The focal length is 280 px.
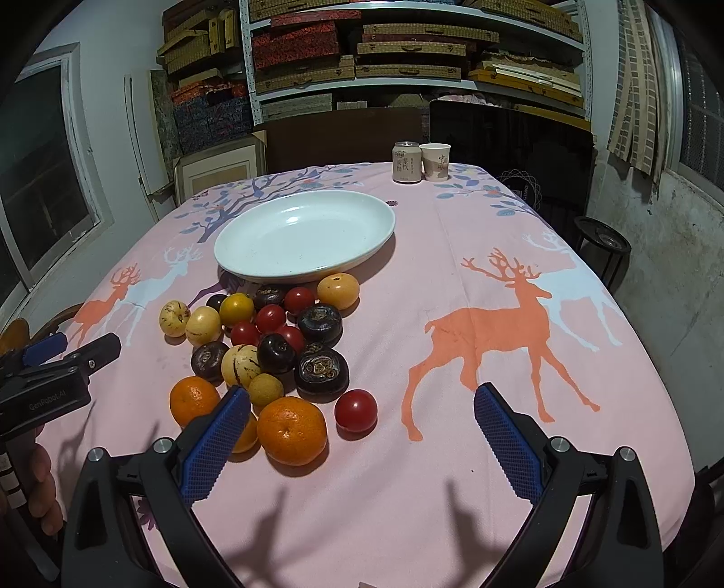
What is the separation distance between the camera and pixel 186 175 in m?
1.293

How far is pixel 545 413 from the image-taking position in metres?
0.177

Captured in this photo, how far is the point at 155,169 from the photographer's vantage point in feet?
3.862

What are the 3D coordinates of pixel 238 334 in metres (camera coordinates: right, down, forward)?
(-0.114, 0.023, 0.235)

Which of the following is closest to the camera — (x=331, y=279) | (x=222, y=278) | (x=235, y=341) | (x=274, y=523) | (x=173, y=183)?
(x=274, y=523)

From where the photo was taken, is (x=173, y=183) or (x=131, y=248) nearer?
(x=131, y=248)

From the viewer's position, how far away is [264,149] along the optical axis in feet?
4.088

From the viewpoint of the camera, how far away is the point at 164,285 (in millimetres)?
346

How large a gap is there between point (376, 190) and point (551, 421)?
521 mm

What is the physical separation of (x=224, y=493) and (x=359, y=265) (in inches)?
11.19

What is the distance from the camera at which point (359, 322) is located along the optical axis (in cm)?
27.0

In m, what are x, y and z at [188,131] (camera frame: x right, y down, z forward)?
(-1.114, -1.129, 1.241)

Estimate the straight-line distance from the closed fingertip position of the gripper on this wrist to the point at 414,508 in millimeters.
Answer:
95

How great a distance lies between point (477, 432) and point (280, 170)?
154.2cm

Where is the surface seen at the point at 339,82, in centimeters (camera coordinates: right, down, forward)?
(-12.3, -114.0, 105.4)

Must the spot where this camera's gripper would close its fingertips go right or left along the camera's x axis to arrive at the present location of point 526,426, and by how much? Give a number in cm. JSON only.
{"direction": "right", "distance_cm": 5.2}

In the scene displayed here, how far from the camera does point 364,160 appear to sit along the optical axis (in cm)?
131.1

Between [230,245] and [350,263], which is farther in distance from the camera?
[230,245]

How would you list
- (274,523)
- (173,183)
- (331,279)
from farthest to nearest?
(173,183) → (331,279) → (274,523)

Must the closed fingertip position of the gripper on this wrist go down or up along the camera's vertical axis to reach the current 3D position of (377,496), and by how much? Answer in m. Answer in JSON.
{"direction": "down", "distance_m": 0.084}

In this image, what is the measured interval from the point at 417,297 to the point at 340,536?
0.233m

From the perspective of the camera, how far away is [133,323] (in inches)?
11.27

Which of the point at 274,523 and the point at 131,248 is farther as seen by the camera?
the point at 131,248

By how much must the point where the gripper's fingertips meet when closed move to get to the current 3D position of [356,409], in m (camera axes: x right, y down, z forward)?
(-0.006, 0.030, 0.048)

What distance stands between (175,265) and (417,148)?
52.7 cm

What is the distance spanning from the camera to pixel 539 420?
6.82 inches

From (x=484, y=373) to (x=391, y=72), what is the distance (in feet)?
4.765
